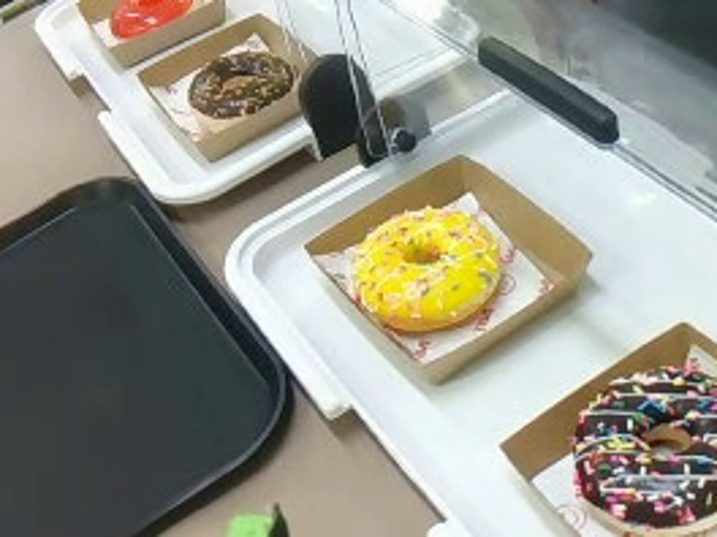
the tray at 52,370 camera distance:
66.2 centimeters
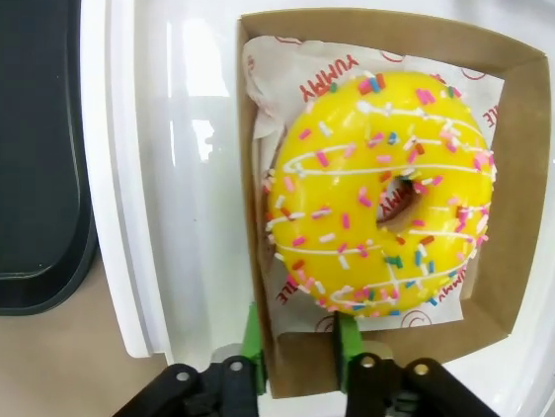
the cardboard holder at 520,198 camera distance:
13.9 centimeters
